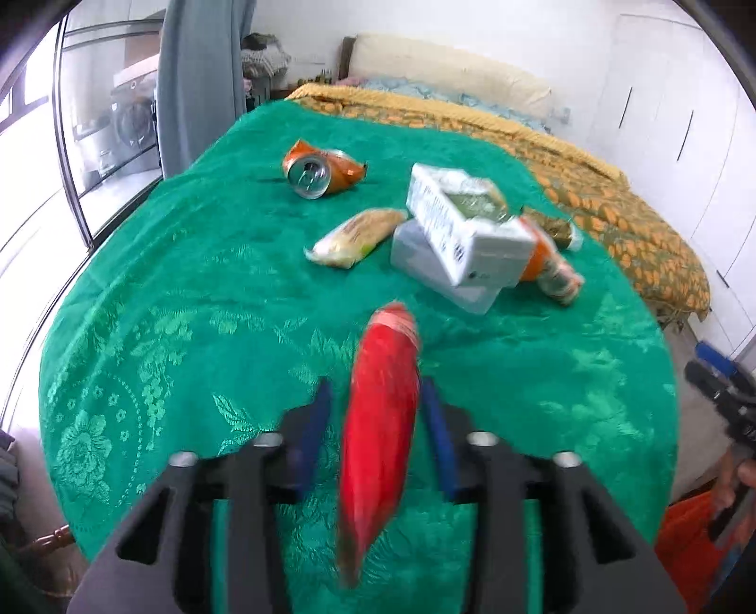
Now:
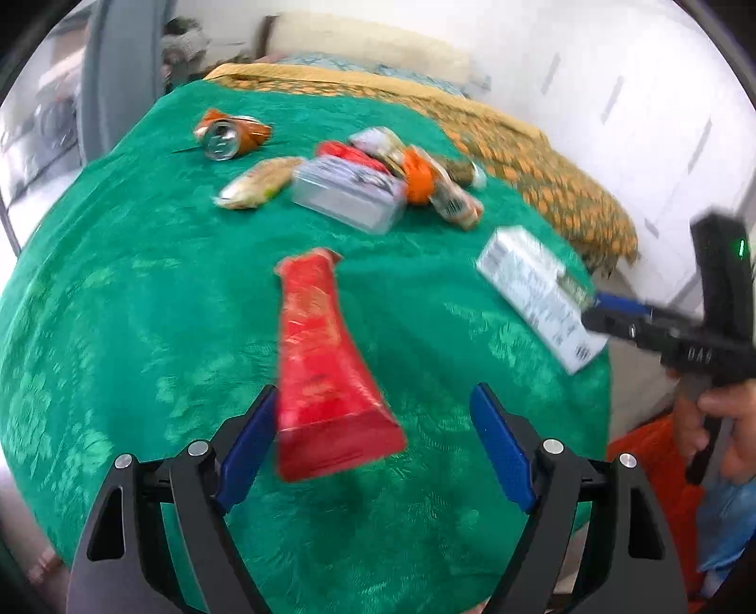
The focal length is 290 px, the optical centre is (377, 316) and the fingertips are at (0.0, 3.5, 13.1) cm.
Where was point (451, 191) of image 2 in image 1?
[557, 267]
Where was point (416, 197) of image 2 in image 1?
[524, 276]
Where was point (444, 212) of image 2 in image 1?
[546, 288]
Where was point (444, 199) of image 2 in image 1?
[549, 276]
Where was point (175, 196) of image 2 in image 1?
[260, 237]
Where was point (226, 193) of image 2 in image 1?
[320, 247]
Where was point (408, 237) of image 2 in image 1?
[510, 320]
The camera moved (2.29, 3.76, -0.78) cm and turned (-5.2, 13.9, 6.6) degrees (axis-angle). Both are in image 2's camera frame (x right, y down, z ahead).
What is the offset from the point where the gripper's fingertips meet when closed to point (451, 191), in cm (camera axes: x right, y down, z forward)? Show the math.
In image 1: (557, 267)
Lens distortion: too large to triangulate
Depth ≈ 24.2 cm
Right of the camera ≈ 6.9 cm
Down from the camera ≈ -11.5 cm
Offset = (right, down, depth) - fingertips = (6.9, -11.5, 24.2) - (0.0, 3.5, 13.1) = (6.9, -15.0, 11.1) cm
Between the fingers? no
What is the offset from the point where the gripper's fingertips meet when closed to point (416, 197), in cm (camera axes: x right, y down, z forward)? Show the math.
In image 1: (524, 276)
Lens distortion: large, but it has little effect on this depth
With the camera's turn undone = (524, 276) rotated by (5.2, -13.9, -6.6) degrees = (439, 241)
Parallax in y = 241 - 197 = 44 px
Pixels from centre = 241 - 316 = -75 px
Depth = (focal length * move down - pixels from centre * move ahead) / parallax = (290 * 3.76 - (-75) * (-0.78)) / 44 = (1090.4 - 58.5) / 44 = 1031.9 / 44 = 23.5 cm
Right of the camera ≈ 3.4 cm
Down from the camera ≈ -10.3 cm
Offset = (right, down, depth) - fingertips = (3.4, -10.3, 23.5) - (0.0, 3.5, 13.1) = (3.4, -13.8, 10.4) cm
Between the fingers? no
